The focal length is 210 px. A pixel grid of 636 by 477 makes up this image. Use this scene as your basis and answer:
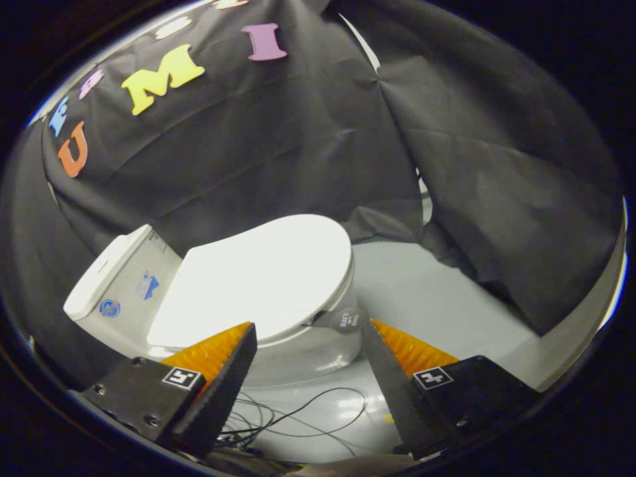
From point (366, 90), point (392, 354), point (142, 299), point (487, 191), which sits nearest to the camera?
point (392, 354)

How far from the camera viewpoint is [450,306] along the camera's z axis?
0.564 meters

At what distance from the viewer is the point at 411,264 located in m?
0.808

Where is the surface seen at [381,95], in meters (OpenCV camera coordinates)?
(0.267, -0.690, 0.662)

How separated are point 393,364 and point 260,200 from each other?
41.55 inches

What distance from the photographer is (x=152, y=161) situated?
759mm

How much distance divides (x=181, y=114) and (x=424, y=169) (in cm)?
108.2

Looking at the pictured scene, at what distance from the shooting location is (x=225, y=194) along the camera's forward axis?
98.2 centimetres

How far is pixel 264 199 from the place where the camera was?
1045 millimetres

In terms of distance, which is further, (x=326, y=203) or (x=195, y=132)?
(x=326, y=203)

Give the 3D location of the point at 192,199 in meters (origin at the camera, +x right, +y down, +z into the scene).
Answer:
(-0.653, -0.235, 0.958)

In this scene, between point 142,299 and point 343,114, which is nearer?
point 142,299

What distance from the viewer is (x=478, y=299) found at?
1.758ft

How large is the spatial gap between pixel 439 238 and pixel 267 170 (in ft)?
2.813

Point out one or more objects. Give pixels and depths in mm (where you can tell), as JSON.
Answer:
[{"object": "tank", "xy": [116, 284]}, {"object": "white toilet", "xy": [295, 358]}, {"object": "floor", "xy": [434, 297], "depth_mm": 617}]

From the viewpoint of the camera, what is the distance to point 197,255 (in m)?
0.518

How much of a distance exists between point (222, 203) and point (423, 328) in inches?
42.17

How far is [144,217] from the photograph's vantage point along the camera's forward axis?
0.933 m
